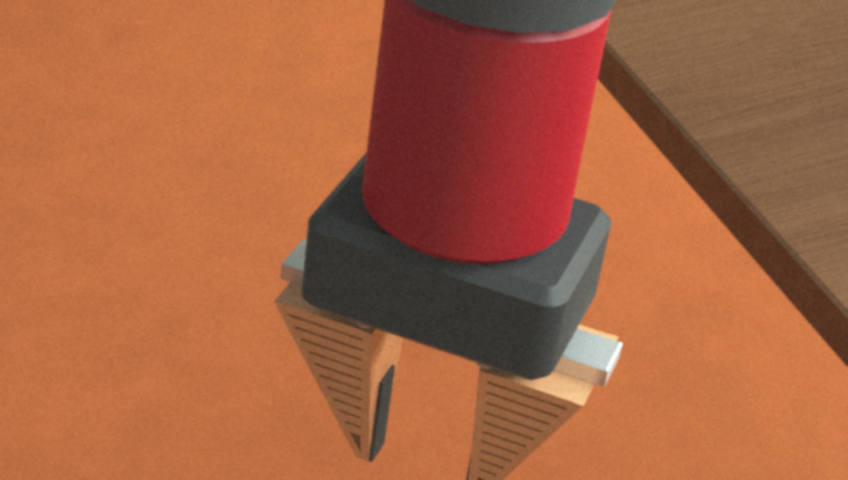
- Compare the surface at <162, 248> with the surface at <481, 464>: which one is closer to the camera?
- the surface at <481, 464>
- distance from camera to the surface at <363, 132>, in m?
- 2.11 m
- Less than 0.7 m from the camera: is that where the surface at <79, 434> is? Return a boolean.
- false
- Is the surface at <589, 76> less than 0.2 m out from the lens? Return a boolean.
- false
- Estimate depth: the surface at <240, 109>. In m, please.
- 2.14 m
- Please determine how far apart the surface at <481, 464> and the surface at <162, 248> are. In m, please.
- 1.49 m
- does the surface at <181, 386> sit further than 1 m away from the lens
Return a boolean.
- true
- The surface at <79, 434> is how far from the surface at <181, 386>, in m?
- 0.12 m
